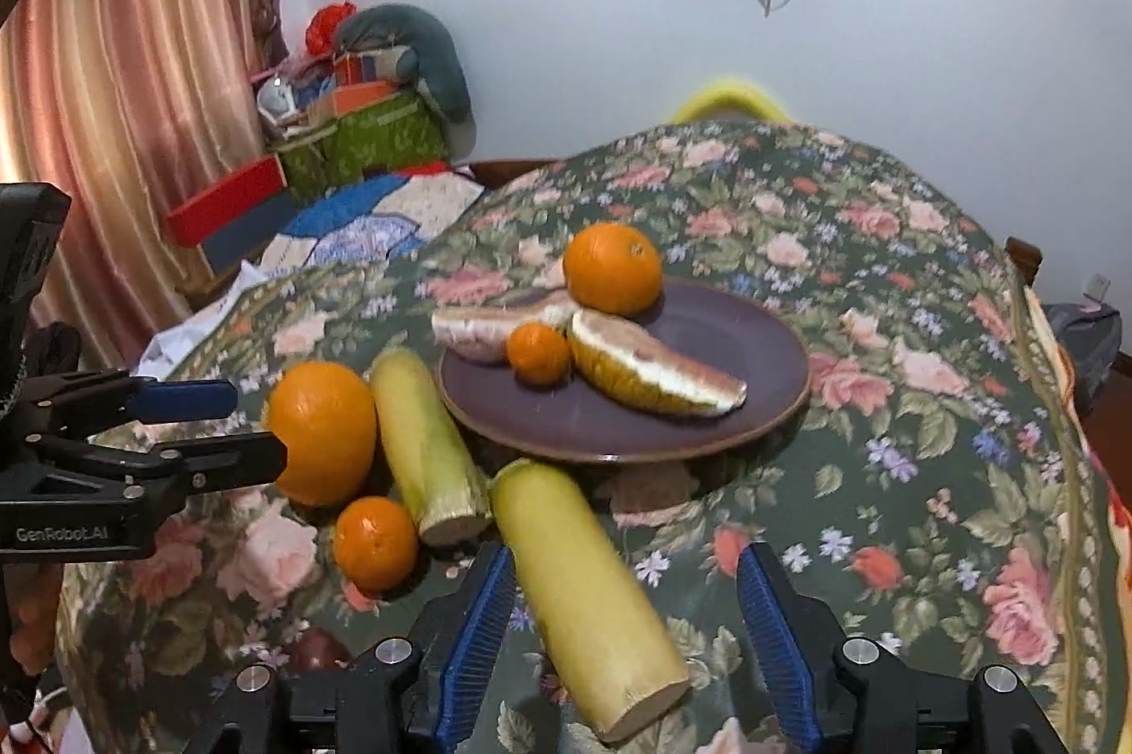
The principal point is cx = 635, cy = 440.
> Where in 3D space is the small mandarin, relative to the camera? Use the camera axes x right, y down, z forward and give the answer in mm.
(-40, -39, 239)
